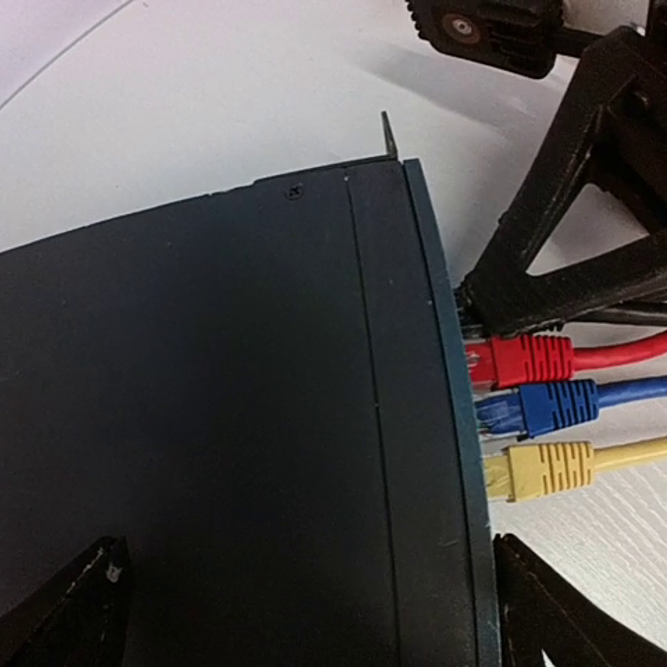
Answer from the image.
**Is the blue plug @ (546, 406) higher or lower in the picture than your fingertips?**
Higher.

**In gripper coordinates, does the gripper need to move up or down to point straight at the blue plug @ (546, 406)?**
Up.

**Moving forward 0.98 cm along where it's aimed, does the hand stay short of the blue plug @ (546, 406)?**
Yes.

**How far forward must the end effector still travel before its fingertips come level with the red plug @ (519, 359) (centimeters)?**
3.2 cm.

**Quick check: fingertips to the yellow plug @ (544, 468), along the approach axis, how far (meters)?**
0.012 m.

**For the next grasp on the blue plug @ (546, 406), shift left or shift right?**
Right.

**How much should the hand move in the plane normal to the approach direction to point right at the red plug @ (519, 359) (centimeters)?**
Right by 5.1 cm and up by 3.4 cm.

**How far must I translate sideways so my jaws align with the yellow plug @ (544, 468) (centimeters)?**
Right by 5.5 cm.

